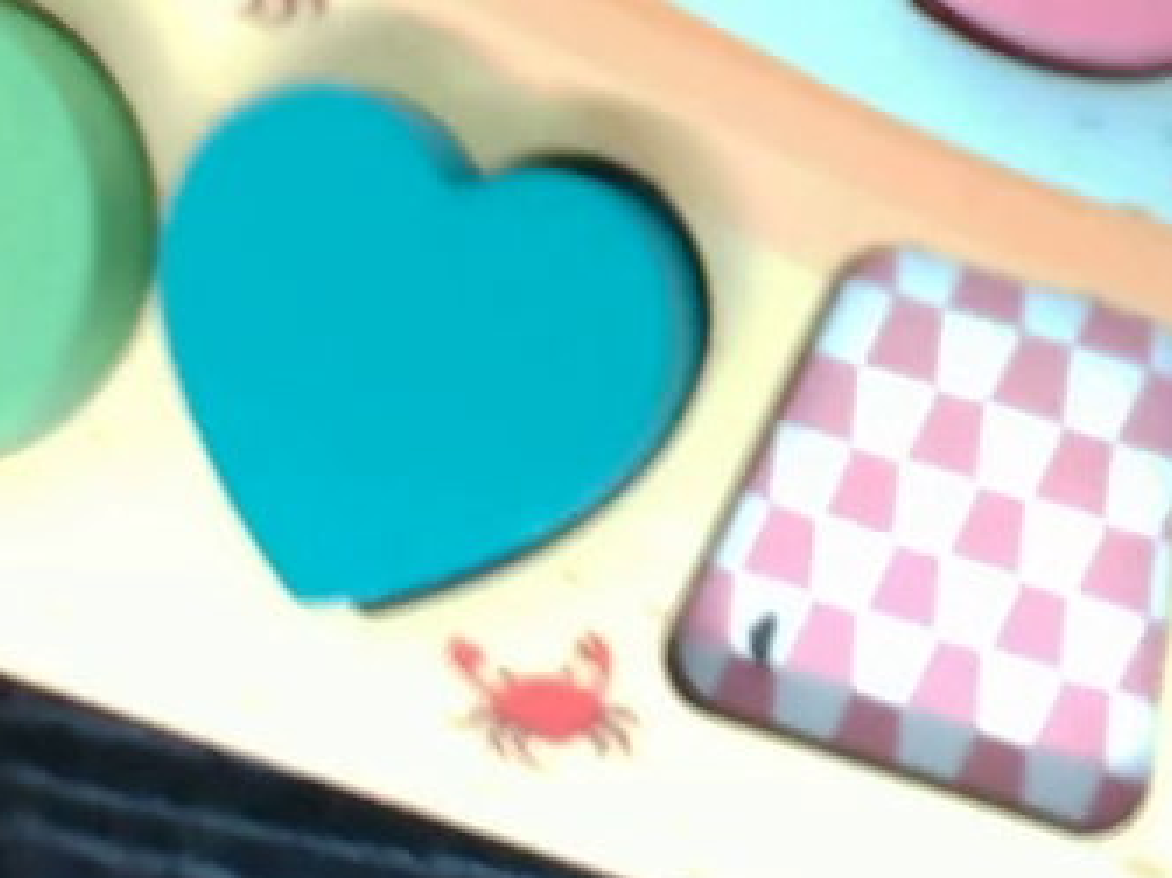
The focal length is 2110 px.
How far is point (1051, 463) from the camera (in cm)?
9.9
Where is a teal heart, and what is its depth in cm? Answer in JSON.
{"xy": [435, 358], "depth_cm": 9.5}
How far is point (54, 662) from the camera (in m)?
0.102
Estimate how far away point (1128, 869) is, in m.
0.099
